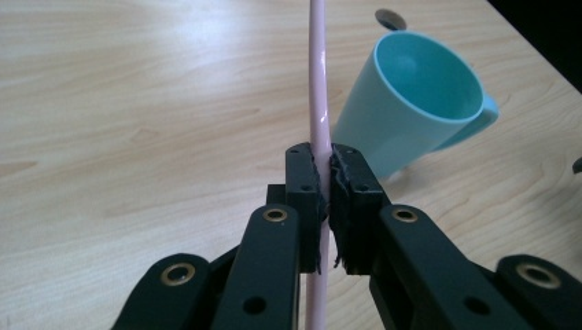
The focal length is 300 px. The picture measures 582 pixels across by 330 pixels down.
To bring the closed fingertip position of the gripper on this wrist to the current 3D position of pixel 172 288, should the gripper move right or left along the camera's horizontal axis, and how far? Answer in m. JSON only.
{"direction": "left", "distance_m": 0.032}

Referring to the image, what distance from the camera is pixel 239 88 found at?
0.290 meters

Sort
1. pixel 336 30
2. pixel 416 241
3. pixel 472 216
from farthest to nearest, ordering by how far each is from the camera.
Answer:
pixel 336 30, pixel 472 216, pixel 416 241

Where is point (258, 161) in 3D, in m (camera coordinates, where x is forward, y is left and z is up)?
(0.255, 0.028, 0.003)

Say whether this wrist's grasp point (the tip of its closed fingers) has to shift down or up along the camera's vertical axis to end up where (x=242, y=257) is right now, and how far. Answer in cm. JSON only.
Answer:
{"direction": "down", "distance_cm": 1.7}

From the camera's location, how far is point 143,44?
28.6 cm

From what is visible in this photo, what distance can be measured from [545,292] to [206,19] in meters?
0.355

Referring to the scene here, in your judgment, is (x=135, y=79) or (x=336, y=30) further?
(x=336, y=30)

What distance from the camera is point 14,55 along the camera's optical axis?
0.245 meters

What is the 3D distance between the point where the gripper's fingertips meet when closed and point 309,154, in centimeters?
0.8

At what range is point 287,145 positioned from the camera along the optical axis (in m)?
0.272

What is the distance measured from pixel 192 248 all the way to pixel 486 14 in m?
0.604

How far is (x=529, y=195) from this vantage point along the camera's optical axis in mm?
325

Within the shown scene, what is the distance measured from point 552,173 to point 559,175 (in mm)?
10

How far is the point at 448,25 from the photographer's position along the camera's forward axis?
18.09 inches

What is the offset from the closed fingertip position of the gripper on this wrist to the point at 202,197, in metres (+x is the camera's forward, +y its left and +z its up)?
(0.116, 0.078, -0.023)

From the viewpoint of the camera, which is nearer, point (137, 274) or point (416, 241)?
point (416, 241)

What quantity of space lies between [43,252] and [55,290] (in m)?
0.026

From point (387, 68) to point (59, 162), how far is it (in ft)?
0.846

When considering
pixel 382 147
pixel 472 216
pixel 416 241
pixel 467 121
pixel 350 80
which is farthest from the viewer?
pixel 350 80

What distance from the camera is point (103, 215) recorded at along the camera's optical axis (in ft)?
0.667

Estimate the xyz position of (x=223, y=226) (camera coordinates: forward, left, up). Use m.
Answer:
(0.221, 0.051, -0.045)

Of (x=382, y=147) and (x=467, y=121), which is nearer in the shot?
(x=467, y=121)

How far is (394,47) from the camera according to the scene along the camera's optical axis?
22.4cm

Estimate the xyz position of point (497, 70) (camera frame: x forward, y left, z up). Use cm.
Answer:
(43.5, -30.3, 13.9)

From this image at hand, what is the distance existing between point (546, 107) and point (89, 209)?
0.559 m

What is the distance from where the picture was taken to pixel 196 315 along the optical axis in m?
0.053
